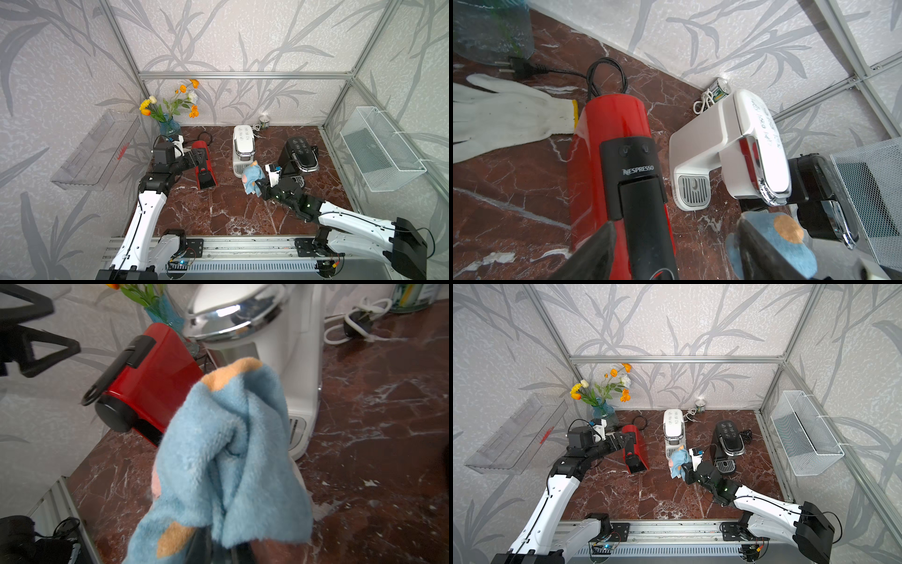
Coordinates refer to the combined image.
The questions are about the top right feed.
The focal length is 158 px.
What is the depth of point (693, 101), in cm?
57.8
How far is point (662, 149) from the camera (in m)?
0.427
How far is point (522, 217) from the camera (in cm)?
24.1
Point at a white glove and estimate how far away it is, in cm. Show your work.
Location: (506, 121)
Opposite edges: (500, 79), (518, 144)
Apparent size = √((518 - 500)² + (144 - 79)²) = 67 px
True size ≈ 11.7 cm
Depth = focal length × true size / apparent size = 158 × 11.7 / 67 = 27.6 cm
